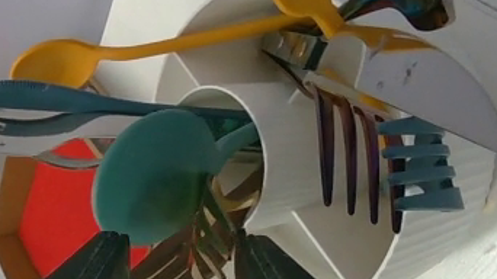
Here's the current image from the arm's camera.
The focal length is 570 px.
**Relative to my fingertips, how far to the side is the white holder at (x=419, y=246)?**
Right by 91 mm.

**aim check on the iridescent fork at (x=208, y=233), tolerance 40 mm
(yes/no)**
Yes.

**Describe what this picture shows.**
A close-up from above of a white divided container filled with colourful and metallic cutlery, with dark gripper fingertips at the bottom edge.

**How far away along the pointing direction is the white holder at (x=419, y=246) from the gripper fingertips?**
Roughly 33 mm.

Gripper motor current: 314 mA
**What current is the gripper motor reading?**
314 mA

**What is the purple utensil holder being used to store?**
The holder is white; it stores utensils.

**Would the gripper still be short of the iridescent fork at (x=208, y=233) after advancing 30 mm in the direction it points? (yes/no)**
No.

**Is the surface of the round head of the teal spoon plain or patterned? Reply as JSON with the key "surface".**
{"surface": "plain"}

